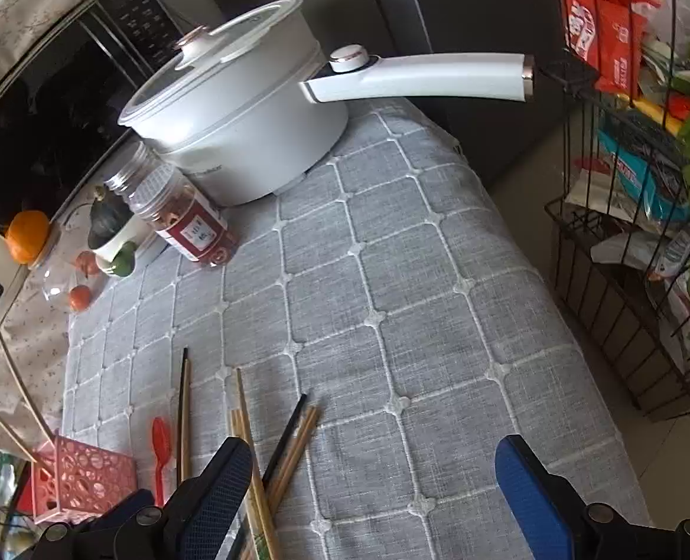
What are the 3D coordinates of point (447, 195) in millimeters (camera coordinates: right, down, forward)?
(88, -77, 307)

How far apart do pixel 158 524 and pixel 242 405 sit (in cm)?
21.9

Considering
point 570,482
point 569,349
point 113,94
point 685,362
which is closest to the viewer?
point 570,482

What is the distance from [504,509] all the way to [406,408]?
9.3 centimetres

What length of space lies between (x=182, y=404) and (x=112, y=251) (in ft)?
0.75

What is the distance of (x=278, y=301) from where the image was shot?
32.0cm

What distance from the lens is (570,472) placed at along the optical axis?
15.8cm

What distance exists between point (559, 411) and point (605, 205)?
22.3 cm

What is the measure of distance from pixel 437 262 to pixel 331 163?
189mm

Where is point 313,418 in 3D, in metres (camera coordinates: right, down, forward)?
(-0.024, 0.098, 0.246)

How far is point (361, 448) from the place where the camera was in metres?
0.22

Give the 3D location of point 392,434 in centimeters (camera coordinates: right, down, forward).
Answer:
(3.0, 10.0, 22.0)

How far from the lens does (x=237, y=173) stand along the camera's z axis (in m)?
0.36

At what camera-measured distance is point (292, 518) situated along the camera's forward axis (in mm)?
212

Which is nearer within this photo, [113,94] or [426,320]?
[426,320]

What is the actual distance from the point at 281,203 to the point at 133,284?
24.1 cm

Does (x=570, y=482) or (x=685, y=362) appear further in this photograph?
(x=685, y=362)

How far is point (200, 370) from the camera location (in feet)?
1.04

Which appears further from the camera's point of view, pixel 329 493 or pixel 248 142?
pixel 248 142

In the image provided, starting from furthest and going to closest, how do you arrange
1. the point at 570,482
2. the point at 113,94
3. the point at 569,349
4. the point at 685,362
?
the point at 113,94 → the point at 685,362 → the point at 569,349 → the point at 570,482

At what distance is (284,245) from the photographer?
0.35 meters

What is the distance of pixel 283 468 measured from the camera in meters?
0.23

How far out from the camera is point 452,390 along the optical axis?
220 millimetres
